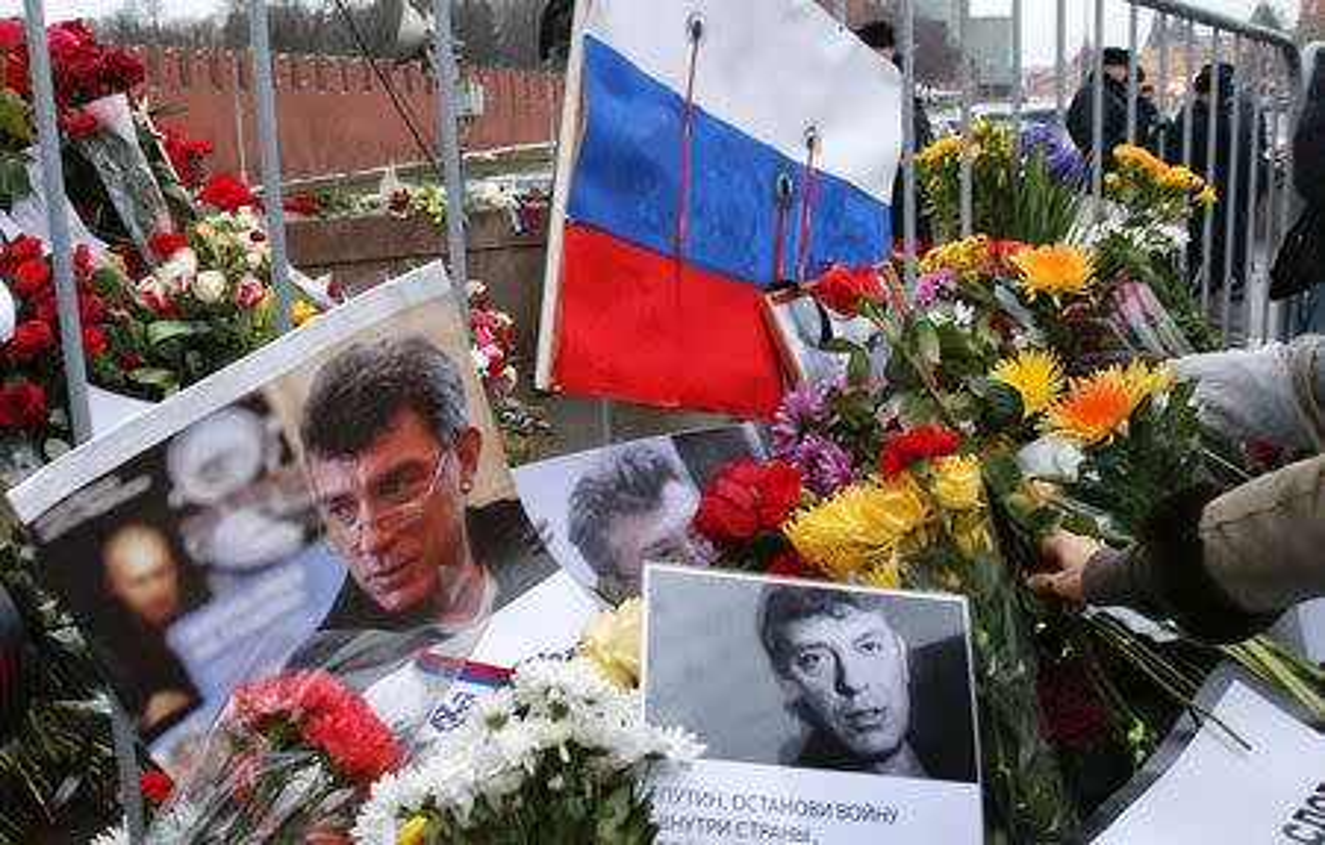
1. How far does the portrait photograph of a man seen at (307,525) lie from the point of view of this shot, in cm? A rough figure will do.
Approximately 156 centimetres.
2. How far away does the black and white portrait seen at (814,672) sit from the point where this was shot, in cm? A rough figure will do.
Somewhere near 158 centimetres.
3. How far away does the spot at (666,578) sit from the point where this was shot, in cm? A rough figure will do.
It's roughly 159 centimetres from the lens.
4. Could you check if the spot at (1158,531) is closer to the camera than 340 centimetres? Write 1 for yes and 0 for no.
1
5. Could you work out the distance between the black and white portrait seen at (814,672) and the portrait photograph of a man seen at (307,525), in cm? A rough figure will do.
Looks like 35 centimetres.
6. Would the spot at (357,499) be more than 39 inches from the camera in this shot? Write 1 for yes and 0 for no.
1
